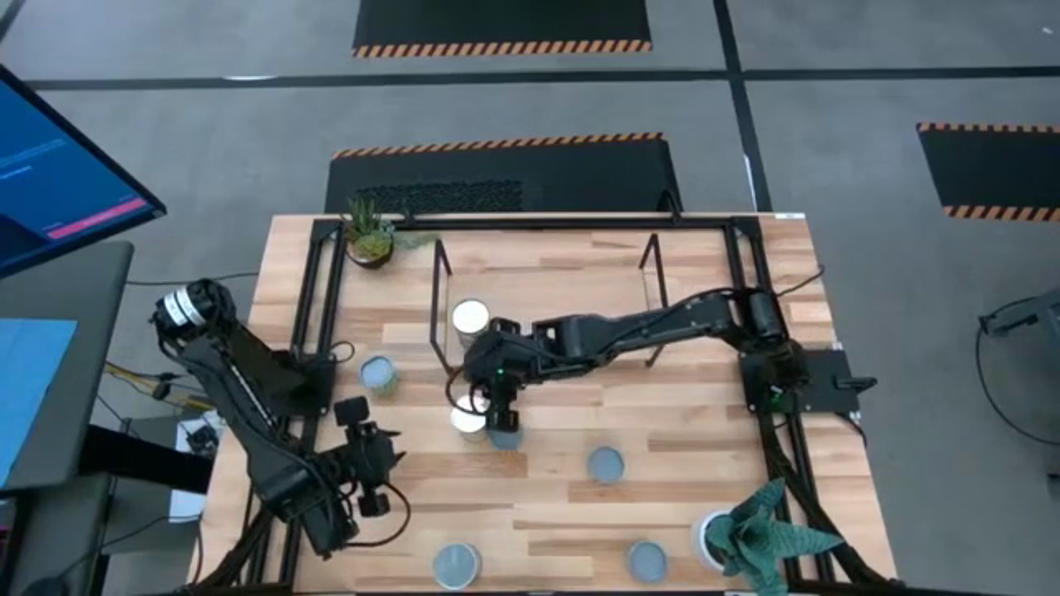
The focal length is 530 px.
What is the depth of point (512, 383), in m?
0.799
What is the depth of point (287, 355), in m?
0.902
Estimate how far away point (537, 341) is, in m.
0.725
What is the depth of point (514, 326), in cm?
87.0
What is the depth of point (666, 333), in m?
0.675
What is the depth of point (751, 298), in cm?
70.9
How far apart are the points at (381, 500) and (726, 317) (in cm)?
56.8
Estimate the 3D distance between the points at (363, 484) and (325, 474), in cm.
13.3
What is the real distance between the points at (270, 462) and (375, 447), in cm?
14.9
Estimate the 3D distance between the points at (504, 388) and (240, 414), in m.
0.359
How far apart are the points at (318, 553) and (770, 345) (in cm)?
65.6
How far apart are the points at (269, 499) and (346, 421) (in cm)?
18.3
